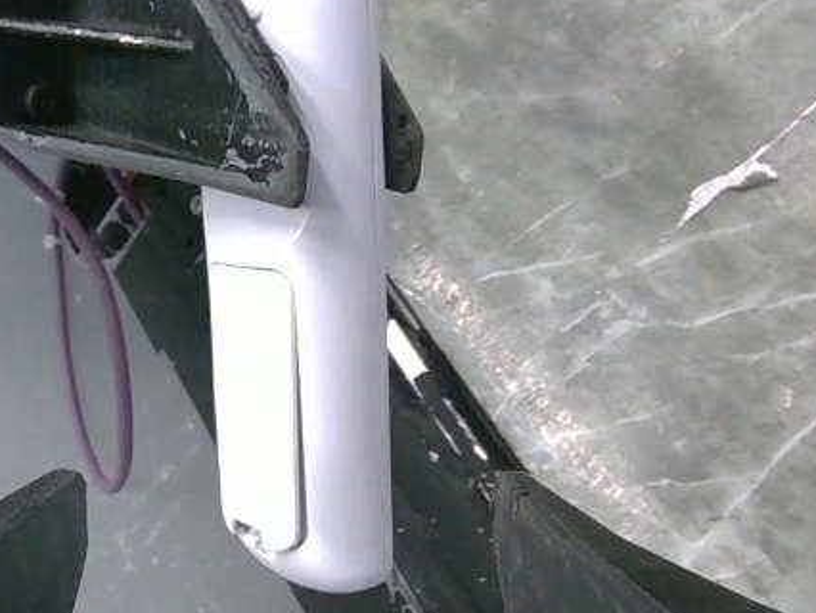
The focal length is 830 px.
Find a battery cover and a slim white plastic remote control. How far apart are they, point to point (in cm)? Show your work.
Battery cover: pixel (257, 405), depth ≈ 17.5 cm
Slim white plastic remote control: pixel (303, 307), depth ≈ 16.0 cm
Gap in the image plane ≈ 2.2 cm
Depth gap = 17.5 − 16.0 = 1.5 cm
Total distance = √(gap in the image plane² + depth gap²) = √(2.2² + 1.5²) = 2.7 cm
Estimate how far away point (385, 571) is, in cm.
18.2
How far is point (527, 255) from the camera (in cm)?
33.1
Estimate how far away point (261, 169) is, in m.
0.146
